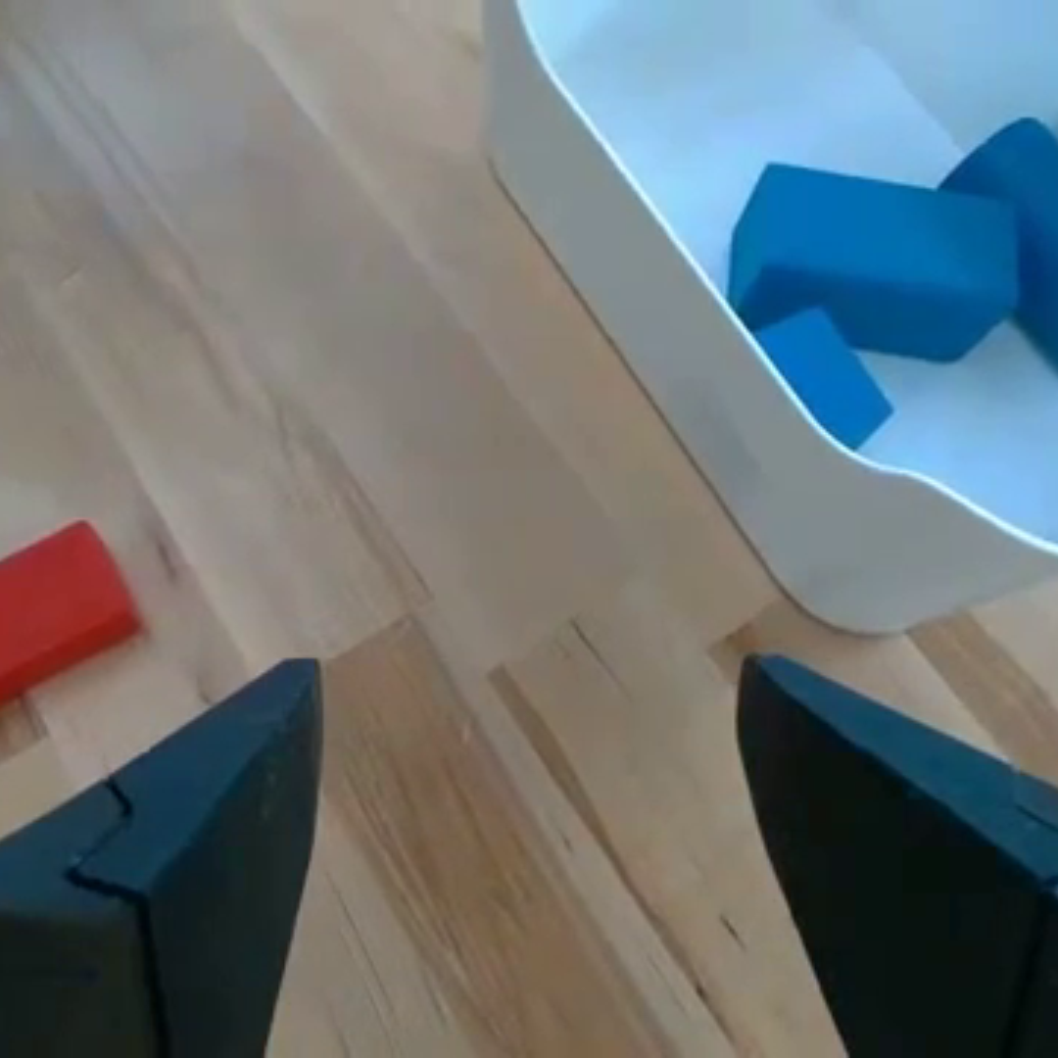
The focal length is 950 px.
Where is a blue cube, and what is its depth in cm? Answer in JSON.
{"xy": [815, 357], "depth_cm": 21.6}
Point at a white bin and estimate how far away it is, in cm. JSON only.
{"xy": [1030, 474], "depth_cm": 24.1}
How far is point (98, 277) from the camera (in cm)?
25.1
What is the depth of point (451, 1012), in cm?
19.4
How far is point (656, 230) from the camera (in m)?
0.199
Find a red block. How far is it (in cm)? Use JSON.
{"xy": [24, 618], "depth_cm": 20.4}
